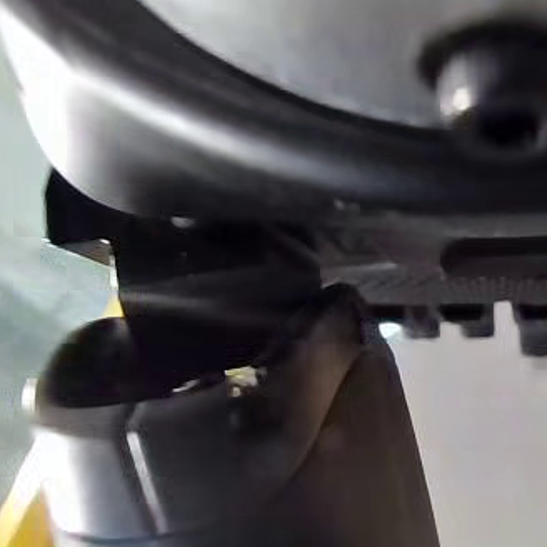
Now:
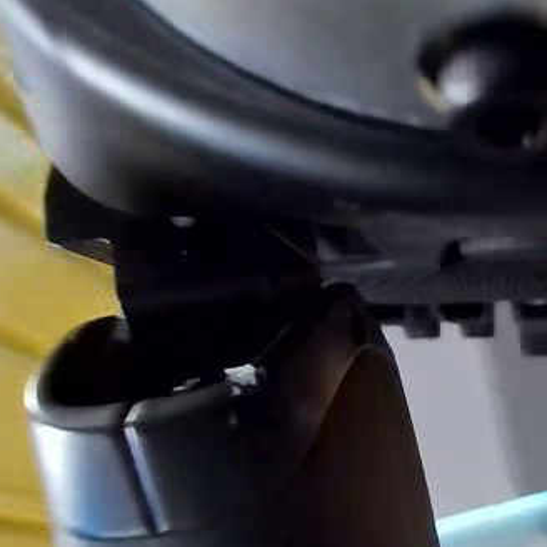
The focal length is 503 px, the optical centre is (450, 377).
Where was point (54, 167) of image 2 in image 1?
on the gripper
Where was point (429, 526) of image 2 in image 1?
on the gripper
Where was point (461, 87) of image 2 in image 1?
moved
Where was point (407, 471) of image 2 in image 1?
on the gripper
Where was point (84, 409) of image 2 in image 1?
on the gripper
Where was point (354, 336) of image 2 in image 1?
on the gripper
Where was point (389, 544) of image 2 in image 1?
on the gripper
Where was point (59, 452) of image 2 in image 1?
on the gripper
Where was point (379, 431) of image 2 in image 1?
on the gripper
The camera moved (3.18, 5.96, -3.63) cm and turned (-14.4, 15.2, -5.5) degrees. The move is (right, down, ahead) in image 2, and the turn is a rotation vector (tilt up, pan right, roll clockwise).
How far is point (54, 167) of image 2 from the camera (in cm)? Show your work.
Same point in image 1: it moves with the camera, so can't triangulate
Depth by eye ≈ 6.9 cm
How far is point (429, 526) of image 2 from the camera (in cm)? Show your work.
Same point in image 1: it moves with the camera, so can't triangulate
Depth by eye ≈ 9.3 cm
